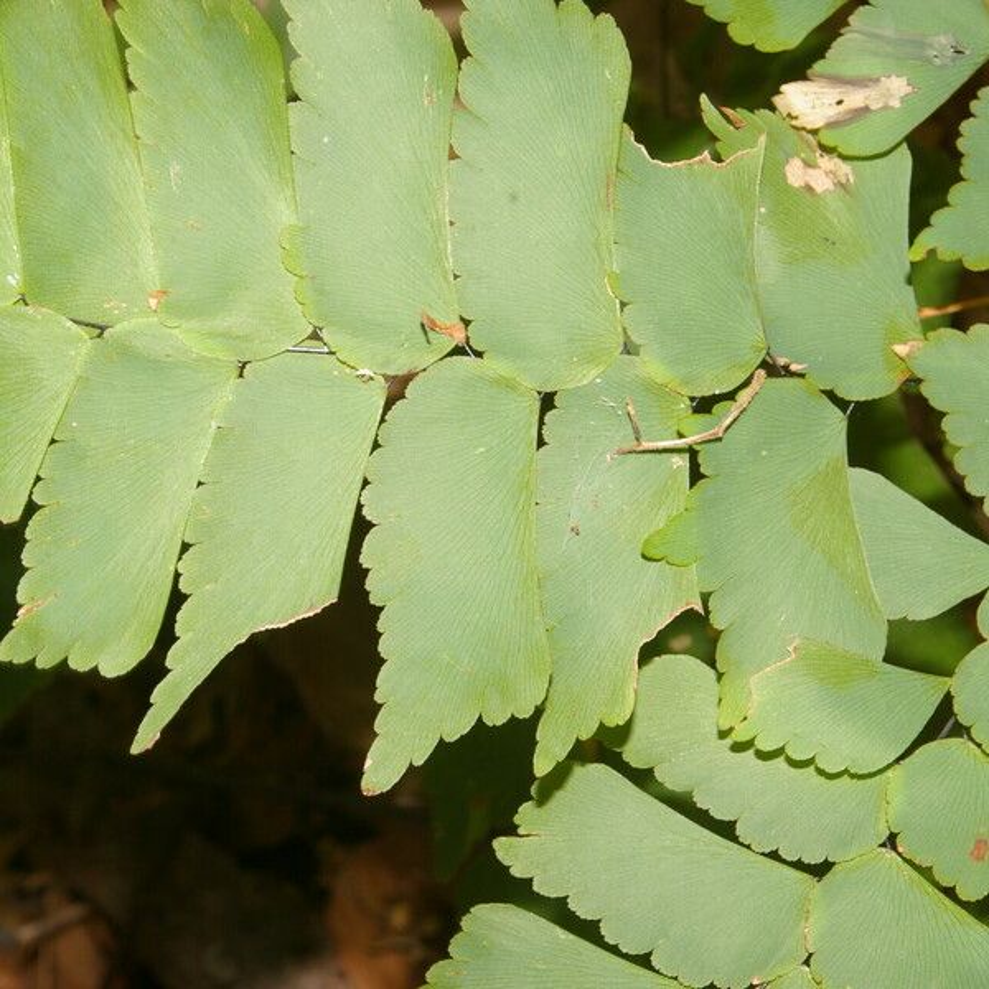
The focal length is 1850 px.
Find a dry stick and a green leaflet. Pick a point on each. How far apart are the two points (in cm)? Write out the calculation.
Dry stick: pixel (698, 437), depth ≈ 18.1 cm
Green leaflet: pixel (454, 562), depth ≈ 17.9 cm
Offset in the image plane ≈ 2.7 cm
Depth offset = 18.1 - 17.9 = 0.2 cm
Distance = sqrt(offset in the image plane^2 + depth offset^2) = sqrt(2.7^2 + 0.2^2) = 2.7 cm
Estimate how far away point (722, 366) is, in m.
0.18
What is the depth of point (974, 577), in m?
0.18
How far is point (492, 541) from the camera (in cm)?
17.9
